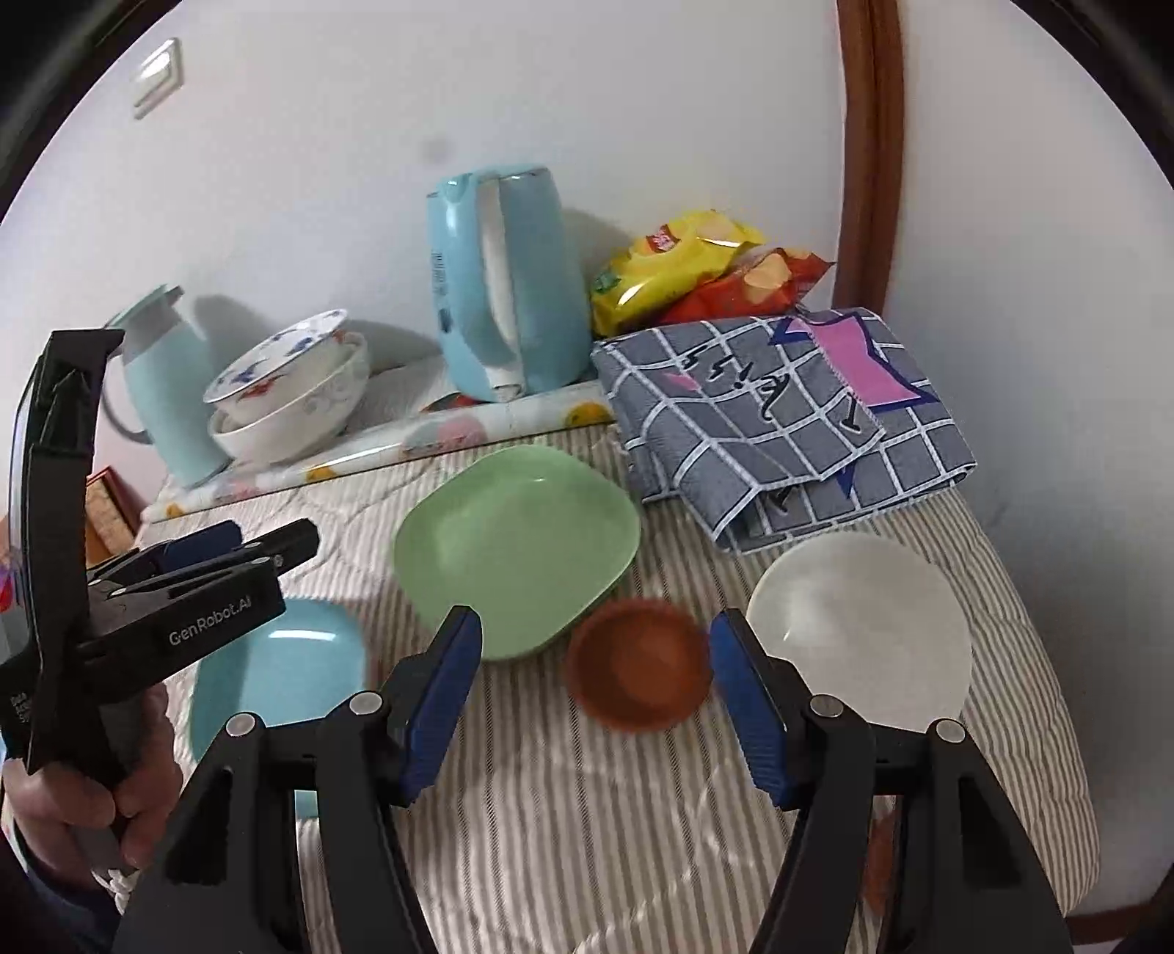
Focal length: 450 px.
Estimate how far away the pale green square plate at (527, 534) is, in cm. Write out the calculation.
True size ≈ 15.1 cm
Edge pixels: (421, 619), (608, 479)
Size in pixels = √((608 − 421)² + (619 − 479)²) = 234 px
Distance = focal length × true size / size in pixels = 450 × 15.1 / 234 = 29.0 cm
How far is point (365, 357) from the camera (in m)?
0.40
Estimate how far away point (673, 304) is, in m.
0.40
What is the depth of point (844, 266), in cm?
47.5
